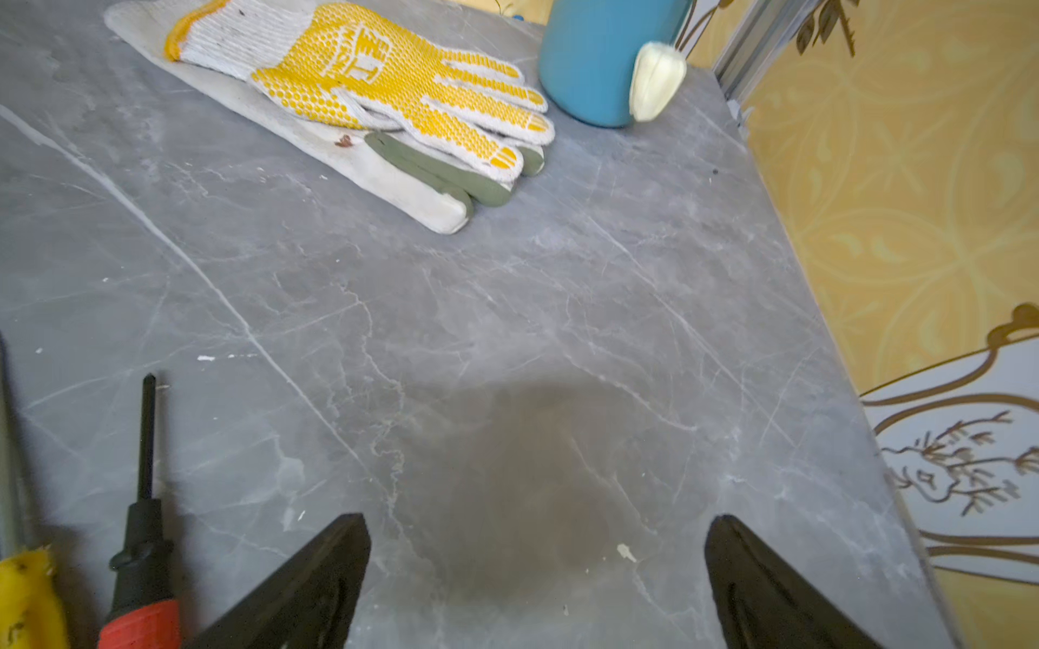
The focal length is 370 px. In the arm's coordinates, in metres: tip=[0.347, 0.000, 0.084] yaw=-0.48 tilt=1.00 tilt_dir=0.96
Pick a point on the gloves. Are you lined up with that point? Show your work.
Gloves: pixel (365, 85)
Where the gripper would land, going straight down: (492, 540)
Gap right in the picture ≈ -0.103 m
Gap up in the picture ≈ 0.241 m
Picture right, in the arm's axes = (cos(yaw), sin(yaw)) = (cos(-0.48), sin(-0.48)) = (0.887, -0.462)
Picture up, in the arm's axes = (-sin(yaw), cos(yaw)) = (0.462, 0.887)
Move = gap right × picture right + gap up × picture up = -0.103 × (0.887, -0.462) + 0.241 × (0.462, 0.887) = (0.020, 0.261) m
Goal = tip + move = (0.347, 0.000) + (0.020, 0.261) = (0.367, 0.261) m
Length of the move = √(0.020² + 0.261²) = 0.262 m
Lined up (within 0.02 m)? 0.262 ≥ 0.02, so no
